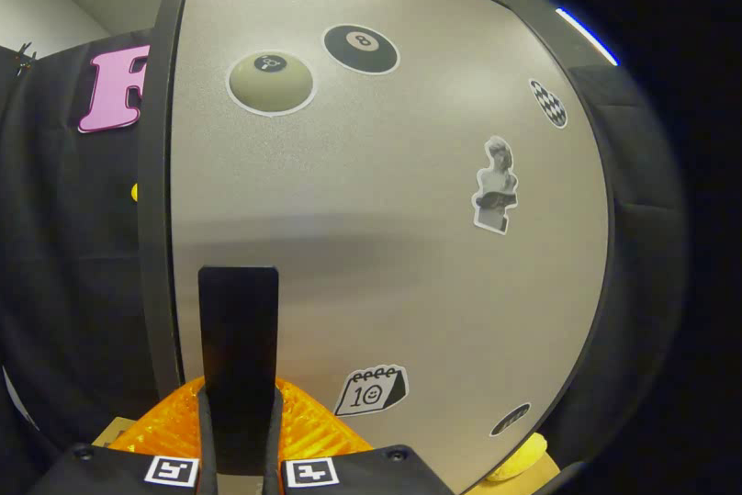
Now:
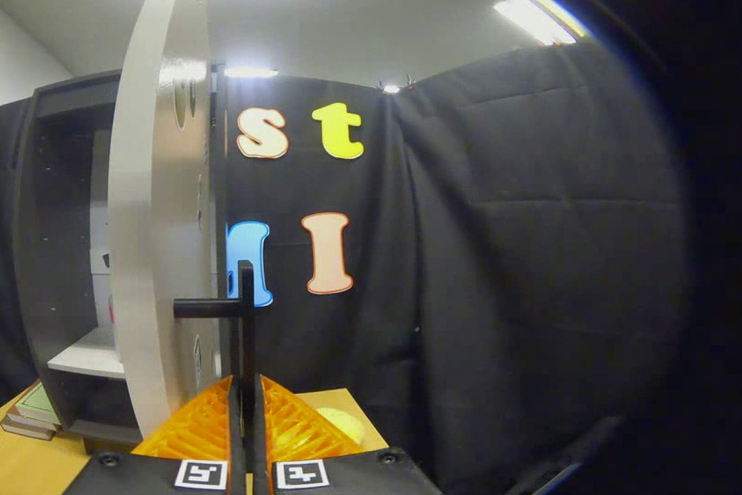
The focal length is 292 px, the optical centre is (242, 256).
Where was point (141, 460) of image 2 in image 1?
on the gripper
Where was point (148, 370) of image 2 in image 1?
moved
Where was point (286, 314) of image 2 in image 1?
hidden
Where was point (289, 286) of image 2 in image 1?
hidden
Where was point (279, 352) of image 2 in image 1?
hidden
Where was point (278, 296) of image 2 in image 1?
hidden
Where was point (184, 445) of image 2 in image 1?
on the gripper
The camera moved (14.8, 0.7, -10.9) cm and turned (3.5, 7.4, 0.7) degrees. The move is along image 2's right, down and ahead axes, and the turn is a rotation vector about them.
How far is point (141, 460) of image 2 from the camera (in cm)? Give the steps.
Match in image 1: it moves with the camera, so can't triangulate
Estimated depth: about 5.9 cm
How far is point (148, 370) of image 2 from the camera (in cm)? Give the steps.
Match in image 1: it moved, so can't triangulate
Estimated depth: about 9.9 cm
